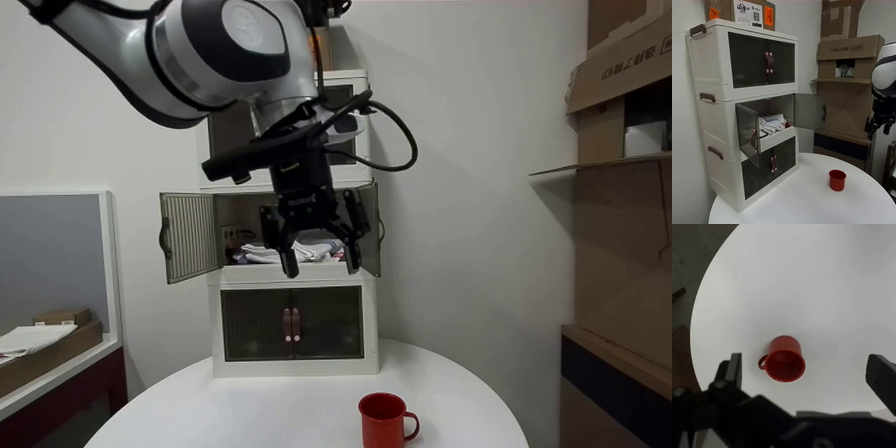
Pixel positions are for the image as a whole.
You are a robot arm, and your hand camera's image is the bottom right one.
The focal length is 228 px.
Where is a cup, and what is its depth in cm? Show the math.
Pixel: (784, 345)
Opposite edges: (773, 378), (797, 341)
Apparent size = sqrt((797 - 773)^2 + (378 - 341)^2) = 44 px
Real size ≈ 10.7 cm
Depth = focal length * real size / apparent size = 228 * 10.7 / 44 = 55.4 cm
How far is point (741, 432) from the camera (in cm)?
9.8
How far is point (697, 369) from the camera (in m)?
0.660
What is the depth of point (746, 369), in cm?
63.9
